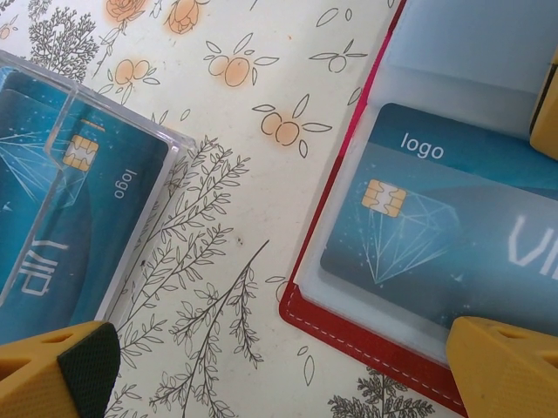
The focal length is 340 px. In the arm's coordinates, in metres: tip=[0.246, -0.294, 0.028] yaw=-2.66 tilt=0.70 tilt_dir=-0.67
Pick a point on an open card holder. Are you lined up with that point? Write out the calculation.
Open card holder: at (349, 335)
Where the gripper would land if lowered straight down: (303, 325)
Offset right in the image ≈ 0.015 m
Offset up in the image ≈ -0.002 m
Image right, in the arm's axes = (cos(yaw), sin(yaw)) = (cos(-2.66), sin(-2.66)) = (-0.886, -0.463)
Image up, in the arm's axes = (-sin(yaw), cos(yaw)) = (0.463, -0.886)
Move = offset right × image right + offset up × image up = 0.015 × (-0.886, -0.463) + (-0.002) × (0.463, -0.886) = (-0.014, -0.005) m
Goal = tip + move = (0.246, -0.294) + (-0.014, -0.005) = (0.232, -0.299) m
Length of the move = √((-0.014)² + (-0.005)²) = 0.015 m
Lined up (within 0.02 m)? 0.015 < 0.02, so yes
